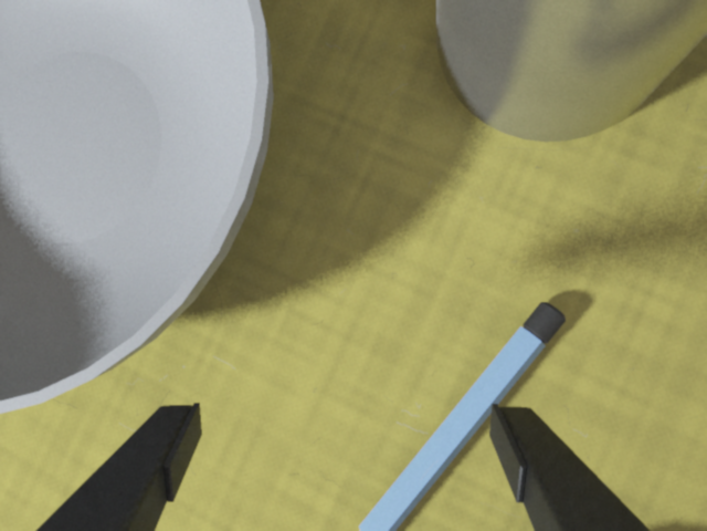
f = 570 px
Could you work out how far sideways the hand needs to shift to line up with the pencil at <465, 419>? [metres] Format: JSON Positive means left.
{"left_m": -0.034}
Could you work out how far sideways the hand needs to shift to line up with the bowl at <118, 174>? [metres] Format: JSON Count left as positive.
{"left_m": 0.078}
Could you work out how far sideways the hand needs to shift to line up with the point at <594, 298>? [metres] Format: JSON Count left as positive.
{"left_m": -0.075}
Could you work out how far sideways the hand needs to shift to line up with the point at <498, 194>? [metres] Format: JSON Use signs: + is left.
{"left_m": -0.048}
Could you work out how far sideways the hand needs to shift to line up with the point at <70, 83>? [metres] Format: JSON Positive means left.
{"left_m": 0.097}
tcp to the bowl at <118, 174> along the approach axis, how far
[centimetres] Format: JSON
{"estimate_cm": 8.8}
